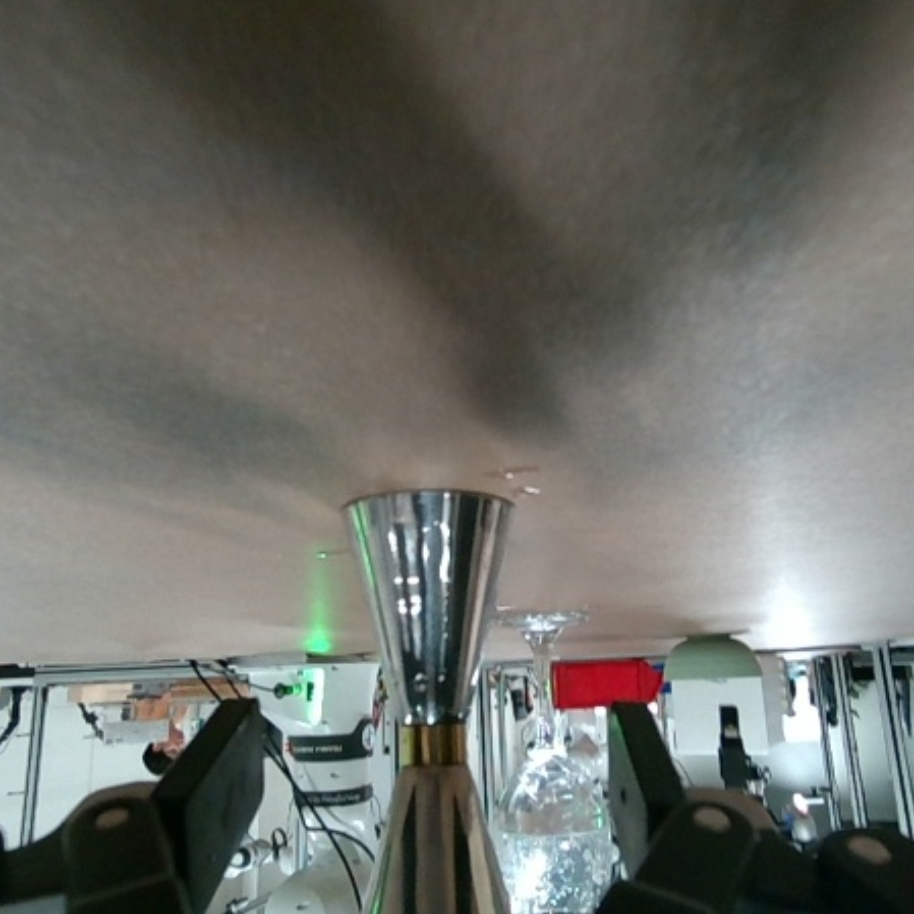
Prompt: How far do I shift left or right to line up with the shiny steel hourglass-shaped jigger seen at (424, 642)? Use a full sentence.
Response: To be in line with the shiny steel hourglass-shaped jigger seen at (424, 642), the fingertips should slide 0.2 cm left.

